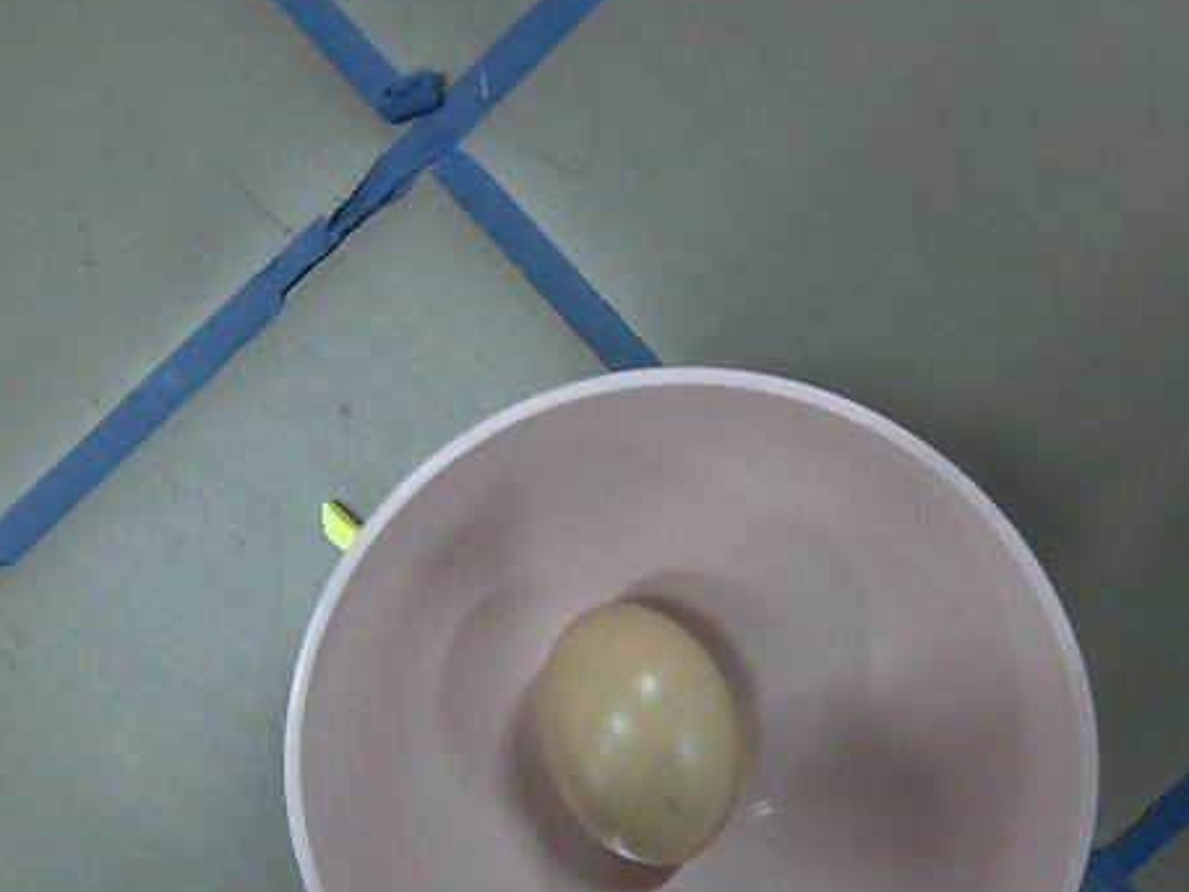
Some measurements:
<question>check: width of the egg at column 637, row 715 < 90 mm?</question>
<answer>Yes.</answer>
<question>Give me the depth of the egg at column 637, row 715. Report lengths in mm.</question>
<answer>In this image, the depth of the egg at column 637, row 715 is roughly 253 mm.</answer>
